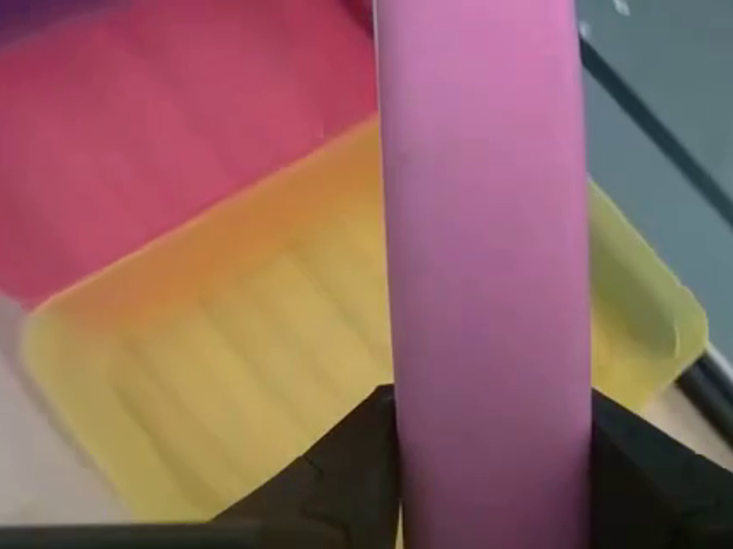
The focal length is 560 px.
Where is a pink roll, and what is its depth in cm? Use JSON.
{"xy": [480, 92], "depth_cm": 8.2}
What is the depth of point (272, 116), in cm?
33.0
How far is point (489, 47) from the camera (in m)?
0.082
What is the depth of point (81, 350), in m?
0.266
